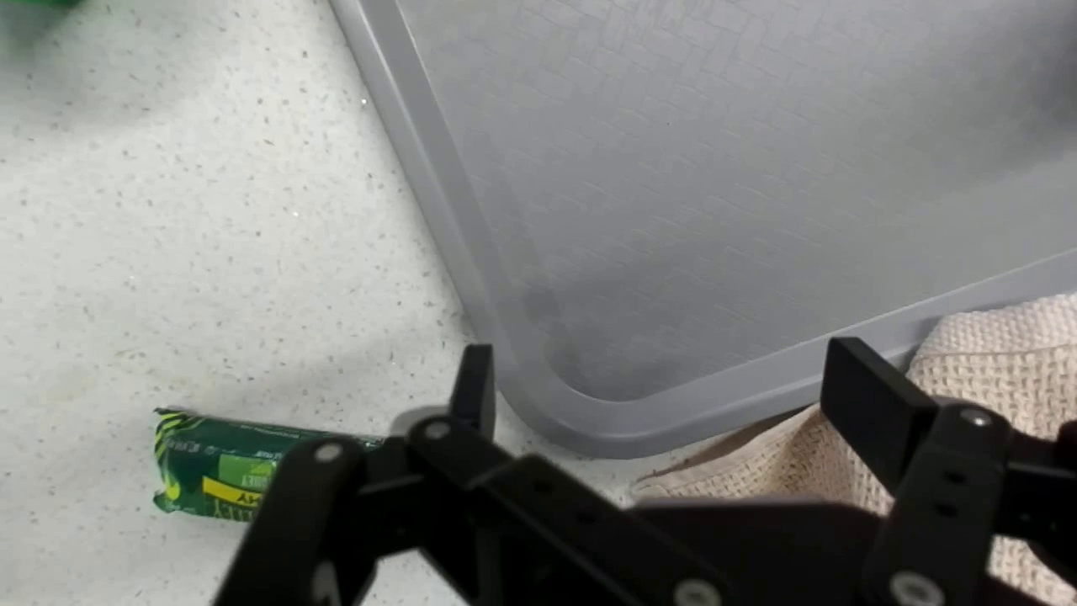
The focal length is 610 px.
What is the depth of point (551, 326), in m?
0.268
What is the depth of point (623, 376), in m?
0.274
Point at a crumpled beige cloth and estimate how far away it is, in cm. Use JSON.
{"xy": [1001, 370], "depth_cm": 22.4}
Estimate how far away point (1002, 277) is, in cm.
25.8
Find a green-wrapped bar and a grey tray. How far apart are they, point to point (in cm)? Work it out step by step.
Green-wrapped bar: at (219, 463), depth ≈ 26.3 cm
Grey tray: at (715, 168), depth ≈ 24.9 cm
Offset across the image ≈ 24.3 cm
Depth offset = 26.3 − 24.9 = 1.4 cm
Straight-line distance = √(offset across the image² + depth offset²) = √(24.3² + 1.4²) = 24.3 cm
